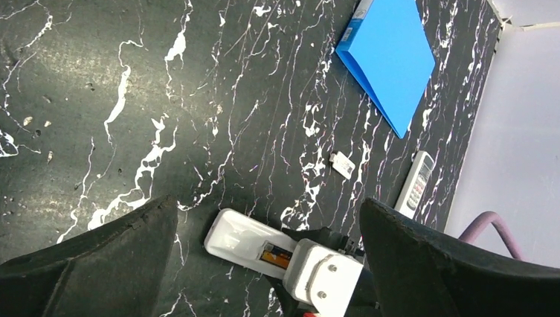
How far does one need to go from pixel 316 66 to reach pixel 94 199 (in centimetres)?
27.9

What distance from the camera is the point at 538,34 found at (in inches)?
30.46

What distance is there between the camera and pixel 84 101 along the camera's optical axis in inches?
9.48

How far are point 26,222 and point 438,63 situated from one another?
2.106ft

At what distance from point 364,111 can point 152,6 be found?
31.7 centimetres

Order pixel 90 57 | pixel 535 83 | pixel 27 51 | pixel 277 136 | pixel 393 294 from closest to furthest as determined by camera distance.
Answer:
pixel 393 294 → pixel 27 51 → pixel 90 57 → pixel 277 136 → pixel 535 83

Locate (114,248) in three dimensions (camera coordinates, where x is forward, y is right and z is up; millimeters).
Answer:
(89, -47, -26)

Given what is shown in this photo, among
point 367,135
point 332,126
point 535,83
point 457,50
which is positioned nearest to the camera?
point 332,126

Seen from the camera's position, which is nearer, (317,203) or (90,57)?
(90,57)

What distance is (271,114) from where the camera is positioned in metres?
0.361

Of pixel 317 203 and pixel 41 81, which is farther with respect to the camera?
pixel 317 203

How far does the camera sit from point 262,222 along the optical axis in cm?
38.1

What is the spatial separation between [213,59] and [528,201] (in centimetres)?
76.3

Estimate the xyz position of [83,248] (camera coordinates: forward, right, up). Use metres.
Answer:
(0.083, -0.052, -0.024)

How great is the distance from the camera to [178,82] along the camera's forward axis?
28.7 centimetres

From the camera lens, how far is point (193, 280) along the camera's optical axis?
1.096 feet

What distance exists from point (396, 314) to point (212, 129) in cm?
25.0

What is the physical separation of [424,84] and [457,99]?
168 mm

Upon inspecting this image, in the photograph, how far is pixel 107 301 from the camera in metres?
0.085

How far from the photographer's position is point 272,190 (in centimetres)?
38.4

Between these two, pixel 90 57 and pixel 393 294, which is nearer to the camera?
pixel 393 294

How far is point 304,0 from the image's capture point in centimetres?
36.4

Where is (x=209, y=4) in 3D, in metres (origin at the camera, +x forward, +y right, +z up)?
(0.292, -0.065, 0.140)
